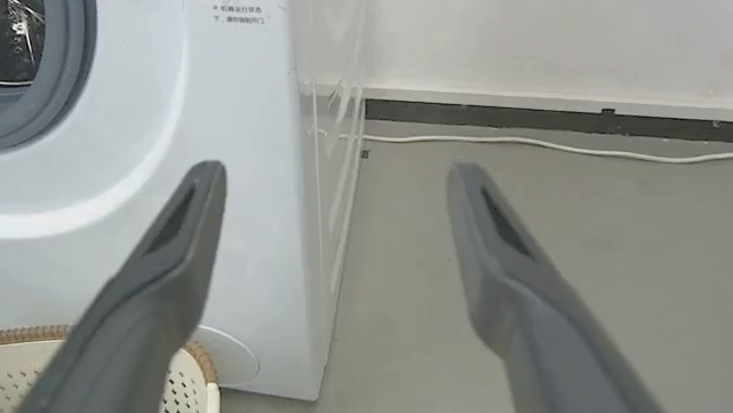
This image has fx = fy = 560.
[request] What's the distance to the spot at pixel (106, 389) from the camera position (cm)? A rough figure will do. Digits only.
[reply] 6
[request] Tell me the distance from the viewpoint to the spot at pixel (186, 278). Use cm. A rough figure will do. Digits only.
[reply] 8
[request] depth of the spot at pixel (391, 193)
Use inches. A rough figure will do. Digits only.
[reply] 34
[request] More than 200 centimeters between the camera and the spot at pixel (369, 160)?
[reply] no
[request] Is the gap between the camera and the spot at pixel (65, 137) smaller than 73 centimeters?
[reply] yes
